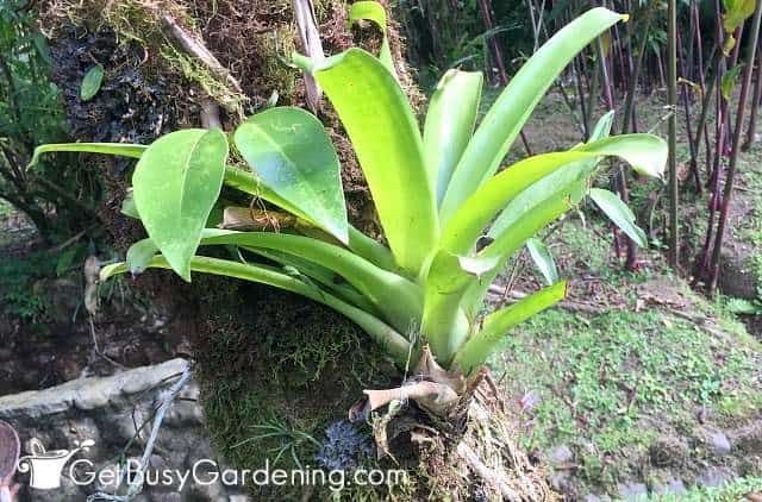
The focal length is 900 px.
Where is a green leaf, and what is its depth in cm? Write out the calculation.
Location: (288, 284)
Edges: (102, 268), (407, 342)
Apparent span = sqrt((407 - 102)^2 + (342 - 268)^2) = 314 px
Real span ≈ 26.0 cm
Distance from the camera = focal length * real span / apparent span = 900 * 26.0 / 314 = 74.5 cm
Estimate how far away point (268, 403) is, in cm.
78.3
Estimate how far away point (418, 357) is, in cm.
74.8
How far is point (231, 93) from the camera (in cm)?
76.4
